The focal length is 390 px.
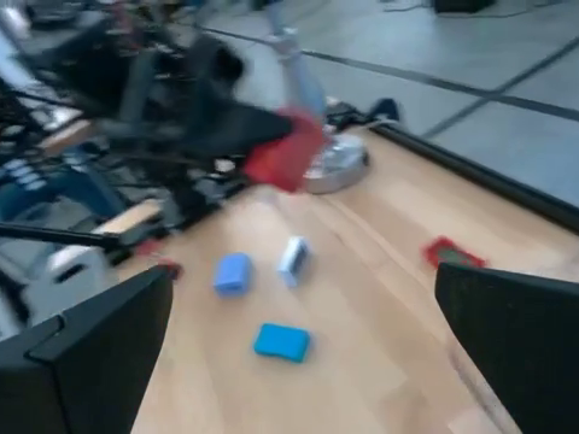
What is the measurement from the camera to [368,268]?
1.652 feet

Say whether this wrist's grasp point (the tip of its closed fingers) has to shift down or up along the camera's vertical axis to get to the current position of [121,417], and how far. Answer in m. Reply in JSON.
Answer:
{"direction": "down", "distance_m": 0.023}

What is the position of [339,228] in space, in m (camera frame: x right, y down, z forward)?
(0.073, 0.017, 0.580)

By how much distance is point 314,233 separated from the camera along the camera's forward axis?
1.941ft

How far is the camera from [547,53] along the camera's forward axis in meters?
2.289

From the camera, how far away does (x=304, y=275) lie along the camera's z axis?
21.07 inches

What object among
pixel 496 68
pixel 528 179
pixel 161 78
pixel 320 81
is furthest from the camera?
pixel 320 81

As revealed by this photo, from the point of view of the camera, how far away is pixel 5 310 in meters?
0.637

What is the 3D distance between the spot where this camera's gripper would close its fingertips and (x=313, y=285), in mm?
414

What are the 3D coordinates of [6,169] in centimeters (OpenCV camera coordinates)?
(-137.3, -23.1, 182.9)

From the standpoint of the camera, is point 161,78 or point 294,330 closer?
point 161,78

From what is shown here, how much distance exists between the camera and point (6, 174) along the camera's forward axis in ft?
6.044

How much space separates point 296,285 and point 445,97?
86.31 inches

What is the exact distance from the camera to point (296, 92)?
59.2 centimetres

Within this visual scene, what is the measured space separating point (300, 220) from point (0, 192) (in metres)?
1.902

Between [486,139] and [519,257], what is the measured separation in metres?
1.715

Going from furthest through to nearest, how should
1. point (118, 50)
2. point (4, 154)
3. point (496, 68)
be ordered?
point (496, 68), point (4, 154), point (118, 50)

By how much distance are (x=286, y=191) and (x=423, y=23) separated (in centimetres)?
361.4

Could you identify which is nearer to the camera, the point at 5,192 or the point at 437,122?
the point at 5,192

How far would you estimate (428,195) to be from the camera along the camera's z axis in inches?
22.00

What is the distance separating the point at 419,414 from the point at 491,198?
29.1 centimetres

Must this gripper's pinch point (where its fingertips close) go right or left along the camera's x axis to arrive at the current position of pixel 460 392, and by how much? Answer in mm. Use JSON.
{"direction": "right", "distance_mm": 148}

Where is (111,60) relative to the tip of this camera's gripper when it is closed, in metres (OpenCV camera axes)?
(-0.151, -0.146, 0.202)

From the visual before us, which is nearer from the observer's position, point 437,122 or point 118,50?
point 118,50

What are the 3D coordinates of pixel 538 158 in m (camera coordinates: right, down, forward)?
(1.069, -0.252, 1.718)

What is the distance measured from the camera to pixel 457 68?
8.366 feet

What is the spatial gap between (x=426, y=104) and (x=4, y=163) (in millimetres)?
2311
